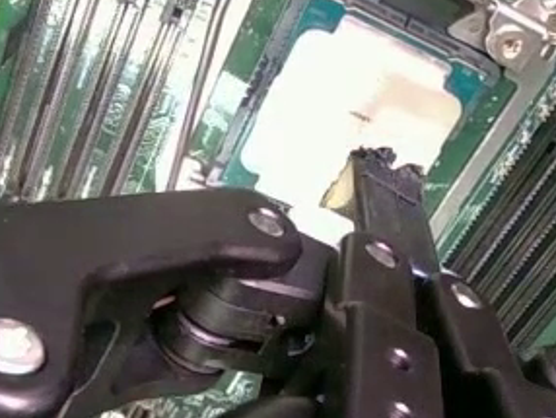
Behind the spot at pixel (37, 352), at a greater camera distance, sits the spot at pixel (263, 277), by 4 cm.
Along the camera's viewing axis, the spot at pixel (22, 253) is 8 cm out.
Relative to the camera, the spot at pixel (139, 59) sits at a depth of 18 cm.
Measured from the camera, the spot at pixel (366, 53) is 17 cm away.
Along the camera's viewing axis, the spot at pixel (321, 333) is 11 cm out.
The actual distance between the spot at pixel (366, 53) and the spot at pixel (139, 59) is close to 5 cm.
